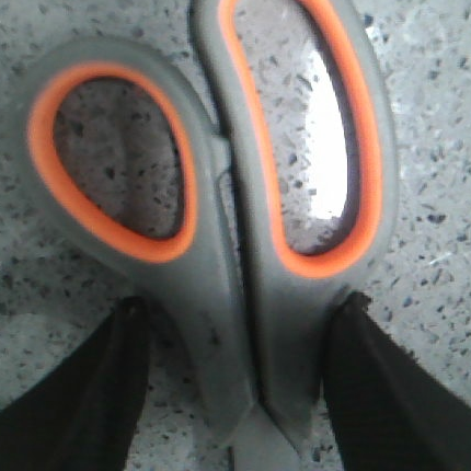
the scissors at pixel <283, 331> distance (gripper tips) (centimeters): 1
